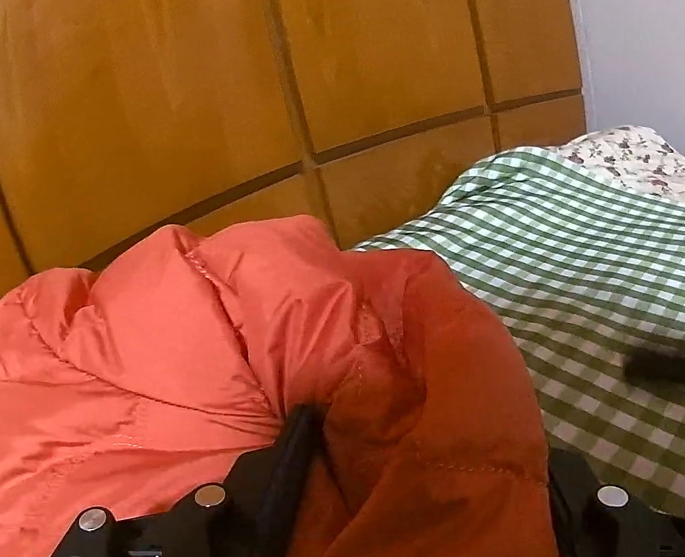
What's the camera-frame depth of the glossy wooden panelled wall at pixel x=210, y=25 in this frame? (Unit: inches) 17.4 inches
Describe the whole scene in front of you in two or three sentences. A puffy, stitched reddish-orange fabric item, like a quilt or padded jacket, is bunched up in the foreground between black gripper parts. Behind it are a green-and-white checked cloth and a bit of floral fabric. A shiny brown panelled surface runs across the back, with a pale wall at the top right.
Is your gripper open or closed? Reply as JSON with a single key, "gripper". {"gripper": "open"}
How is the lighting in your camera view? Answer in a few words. Indoor light, with shadow at lower right
